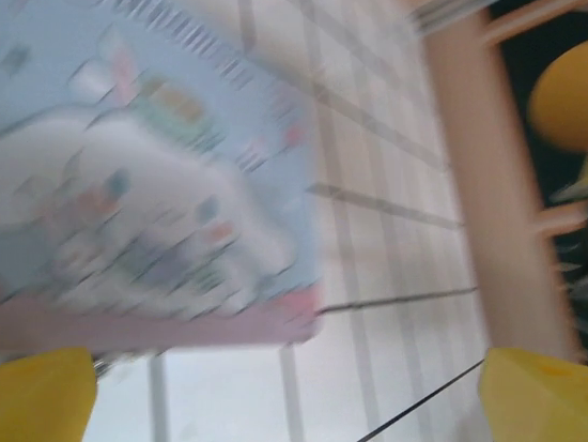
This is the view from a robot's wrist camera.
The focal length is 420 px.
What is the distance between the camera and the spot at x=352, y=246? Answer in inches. 15.1 in
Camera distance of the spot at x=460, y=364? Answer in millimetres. 536 mm
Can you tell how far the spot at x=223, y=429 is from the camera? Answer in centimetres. 22.3 cm
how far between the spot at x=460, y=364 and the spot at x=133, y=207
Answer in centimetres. 51.8 cm
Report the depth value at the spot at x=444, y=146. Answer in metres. 0.722 m
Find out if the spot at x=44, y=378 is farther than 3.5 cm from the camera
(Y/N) Y
